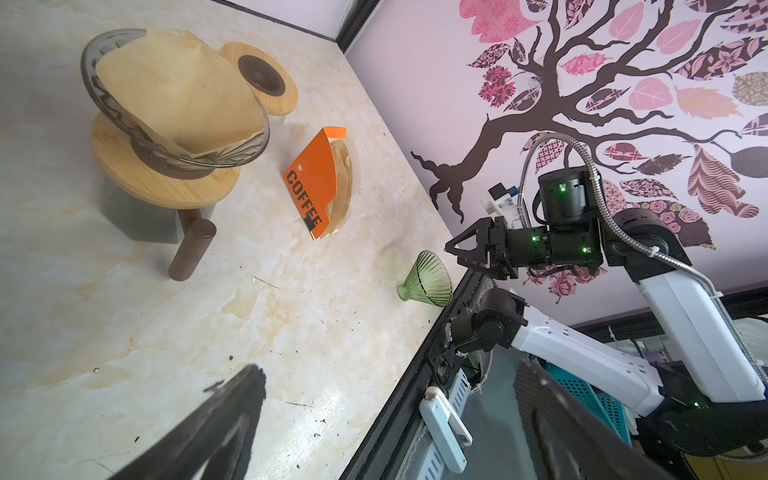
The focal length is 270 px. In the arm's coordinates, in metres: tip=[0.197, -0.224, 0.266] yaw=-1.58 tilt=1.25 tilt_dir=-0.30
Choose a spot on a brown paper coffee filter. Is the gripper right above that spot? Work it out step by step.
Brown paper coffee filter: at (180, 89)
Spot straight below the gripper: (205, 431)
Gap right in the picture ≈ -0.128 m
Gap up in the picture ≈ 0.198 m
Picture right, in the arm's axes = (cos(yaw), sin(yaw)) = (cos(-1.58), sin(-1.58)) = (-0.009, -1.000)
Picture up, in the arm's axes = (-sin(yaw), cos(yaw)) = (1.000, -0.009)
Move = gap right × picture right + gap up × picture up = -0.128 × (-0.009, -1.000) + 0.198 × (1.000, -0.009) = (0.199, 0.126) m
Goal = tip + move = (0.197, -0.224) + (0.199, 0.126) = (0.396, -0.098) m
Distance to move = √(0.199² + 0.126²) = 0.236 m
Lined up (within 0.02 m)? 0.236 ≥ 0.02, so no
